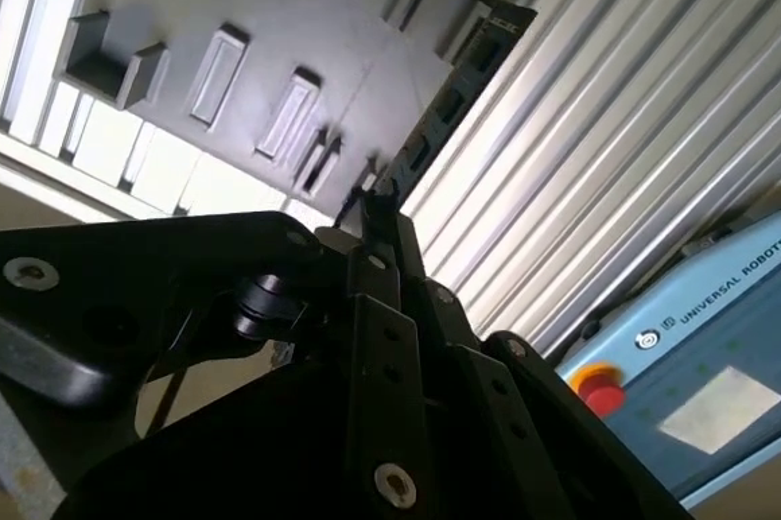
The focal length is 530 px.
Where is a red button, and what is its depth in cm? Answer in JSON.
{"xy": [599, 390], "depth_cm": 36.6}
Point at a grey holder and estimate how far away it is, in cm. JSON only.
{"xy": [121, 82], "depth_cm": 29.9}
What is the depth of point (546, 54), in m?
0.32
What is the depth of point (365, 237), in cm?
13.8
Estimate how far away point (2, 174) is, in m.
0.35
